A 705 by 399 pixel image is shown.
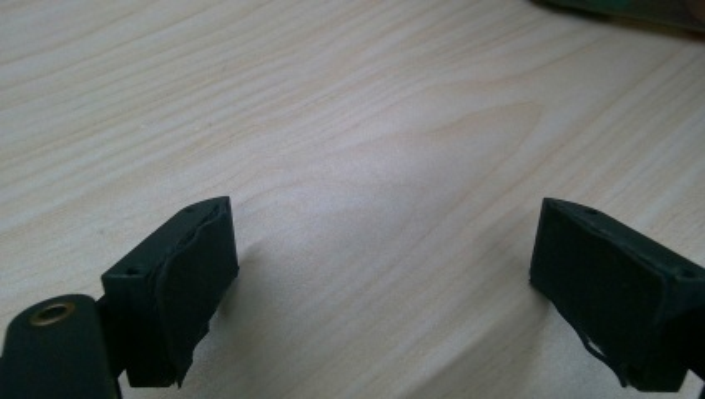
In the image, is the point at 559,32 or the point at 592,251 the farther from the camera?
the point at 559,32

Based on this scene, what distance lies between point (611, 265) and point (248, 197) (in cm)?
9.3

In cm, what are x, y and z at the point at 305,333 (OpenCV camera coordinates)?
(-1.2, 3.5, 9.4)

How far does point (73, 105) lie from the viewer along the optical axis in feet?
0.428

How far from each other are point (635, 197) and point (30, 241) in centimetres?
18.4

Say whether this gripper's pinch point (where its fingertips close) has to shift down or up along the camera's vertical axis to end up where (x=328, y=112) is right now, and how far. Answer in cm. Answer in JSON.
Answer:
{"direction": "up", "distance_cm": 3.9}

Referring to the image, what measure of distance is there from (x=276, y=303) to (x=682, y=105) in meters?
0.155

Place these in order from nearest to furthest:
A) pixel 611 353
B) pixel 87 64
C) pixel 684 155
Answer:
pixel 611 353 → pixel 684 155 → pixel 87 64

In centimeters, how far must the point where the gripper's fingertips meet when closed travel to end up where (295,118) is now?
4.8

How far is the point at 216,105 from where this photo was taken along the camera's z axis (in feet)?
0.426

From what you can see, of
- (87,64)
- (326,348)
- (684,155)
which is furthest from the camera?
(87,64)

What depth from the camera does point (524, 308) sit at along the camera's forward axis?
0.096 m

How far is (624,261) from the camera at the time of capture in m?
0.063

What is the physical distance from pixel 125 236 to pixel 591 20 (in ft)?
0.634

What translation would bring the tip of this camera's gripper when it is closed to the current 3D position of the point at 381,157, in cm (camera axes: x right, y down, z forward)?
(0.0, -2.2, 0.6)

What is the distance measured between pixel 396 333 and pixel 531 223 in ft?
0.172

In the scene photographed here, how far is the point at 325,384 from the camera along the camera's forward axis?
8.8cm

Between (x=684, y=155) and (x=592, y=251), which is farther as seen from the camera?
(x=684, y=155)

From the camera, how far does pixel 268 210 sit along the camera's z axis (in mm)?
110

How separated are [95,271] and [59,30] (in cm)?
11.4

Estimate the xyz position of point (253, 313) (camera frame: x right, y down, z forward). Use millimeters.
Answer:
(-26, 30, 96)

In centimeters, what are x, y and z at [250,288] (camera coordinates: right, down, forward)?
(-2.8, 2.4, 9.9)

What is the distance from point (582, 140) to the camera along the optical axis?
122 millimetres

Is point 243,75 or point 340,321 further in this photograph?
point 243,75

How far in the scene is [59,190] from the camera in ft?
0.374

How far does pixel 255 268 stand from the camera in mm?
102

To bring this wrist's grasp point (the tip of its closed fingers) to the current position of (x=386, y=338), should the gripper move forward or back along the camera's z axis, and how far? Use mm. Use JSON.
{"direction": "back", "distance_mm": 20}
